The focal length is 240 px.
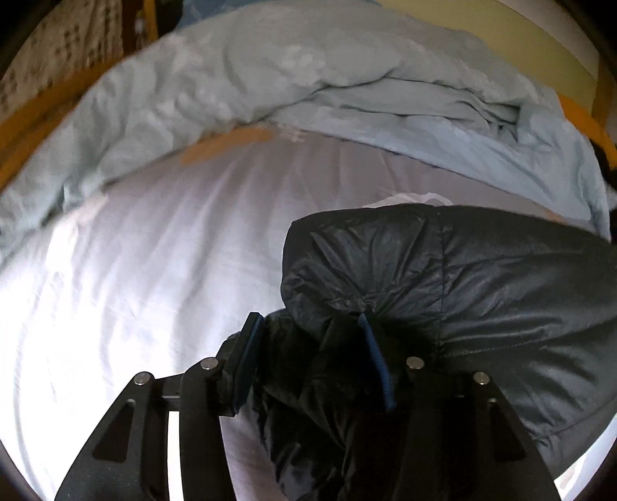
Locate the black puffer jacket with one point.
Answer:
[462, 292]

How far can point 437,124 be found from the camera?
28.8 cm

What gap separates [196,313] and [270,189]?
0.136m

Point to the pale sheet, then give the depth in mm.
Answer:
(135, 278), 147 mm

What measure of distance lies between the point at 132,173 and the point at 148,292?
0.738 feet

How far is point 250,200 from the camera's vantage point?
20.8 cm

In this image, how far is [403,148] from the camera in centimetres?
28.6

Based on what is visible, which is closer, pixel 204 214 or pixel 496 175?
pixel 204 214

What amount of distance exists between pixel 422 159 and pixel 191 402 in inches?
13.70

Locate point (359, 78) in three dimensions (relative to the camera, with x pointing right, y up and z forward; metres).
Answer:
(0.086, 0.288, 0.295)

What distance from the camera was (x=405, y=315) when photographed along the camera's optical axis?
100mm

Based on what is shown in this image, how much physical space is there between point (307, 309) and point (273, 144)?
251 millimetres

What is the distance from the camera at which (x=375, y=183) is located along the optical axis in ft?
0.786

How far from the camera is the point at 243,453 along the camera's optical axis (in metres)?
0.085

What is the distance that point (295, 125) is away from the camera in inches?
12.68

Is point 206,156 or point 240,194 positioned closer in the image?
point 240,194

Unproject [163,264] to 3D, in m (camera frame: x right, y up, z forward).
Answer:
(-0.109, -0.006, 0.157)

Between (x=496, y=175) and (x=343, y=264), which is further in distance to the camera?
(x=496, y=175)

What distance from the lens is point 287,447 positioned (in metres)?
0.080
